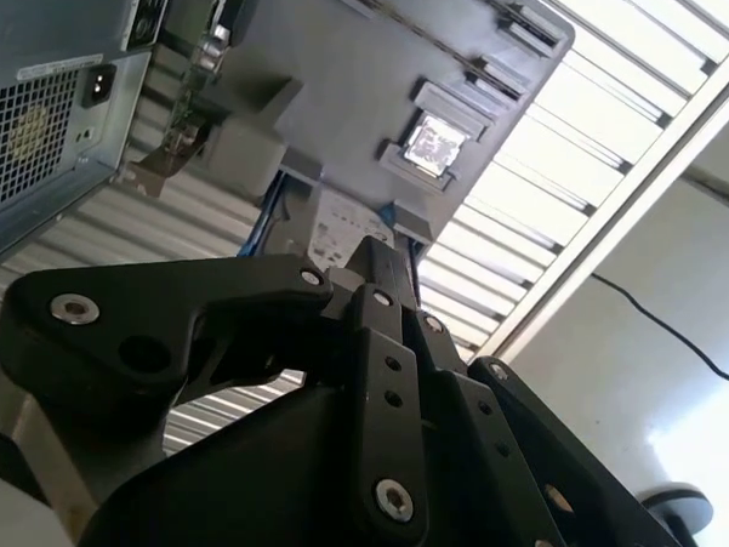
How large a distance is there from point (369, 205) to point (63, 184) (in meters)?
0.205

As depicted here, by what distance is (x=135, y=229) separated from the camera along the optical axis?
0.388 m

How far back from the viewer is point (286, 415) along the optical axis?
0.253 feet

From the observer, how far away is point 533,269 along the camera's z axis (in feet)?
1.333

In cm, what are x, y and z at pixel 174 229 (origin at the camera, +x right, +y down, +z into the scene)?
(-15.5, -3.5, 38.8)

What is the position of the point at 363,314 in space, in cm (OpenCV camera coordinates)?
(0.0, 0.9, 10.7)

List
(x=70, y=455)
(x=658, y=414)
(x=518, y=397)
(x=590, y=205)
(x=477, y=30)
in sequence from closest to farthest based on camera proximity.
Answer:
(x=70, y=455) < (x=518, y=397) < (x=477, y=30) < (x=590, y=205) < (x=658, y=414)

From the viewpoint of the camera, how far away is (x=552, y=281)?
0.412 meters

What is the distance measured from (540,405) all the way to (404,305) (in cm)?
4.1

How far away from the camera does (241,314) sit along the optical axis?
93mm

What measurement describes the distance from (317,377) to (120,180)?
32.5 cm

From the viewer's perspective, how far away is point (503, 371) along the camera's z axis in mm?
117

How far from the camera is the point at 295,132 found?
13.37 inches

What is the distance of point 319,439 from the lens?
75 mm

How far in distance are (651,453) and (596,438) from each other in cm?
22.4

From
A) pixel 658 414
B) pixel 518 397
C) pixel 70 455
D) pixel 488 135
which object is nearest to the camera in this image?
pixel 70 455

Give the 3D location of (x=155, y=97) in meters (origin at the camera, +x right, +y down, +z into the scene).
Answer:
(-0.147, -0.124, 0.335)

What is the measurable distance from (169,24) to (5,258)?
0.585ft

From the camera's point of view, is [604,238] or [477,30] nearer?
[477,30]

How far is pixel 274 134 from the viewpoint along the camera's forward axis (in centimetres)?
21.5

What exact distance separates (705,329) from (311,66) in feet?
3.102

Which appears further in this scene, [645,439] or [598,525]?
[645,439]

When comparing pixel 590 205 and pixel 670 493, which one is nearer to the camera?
pixel 590 205
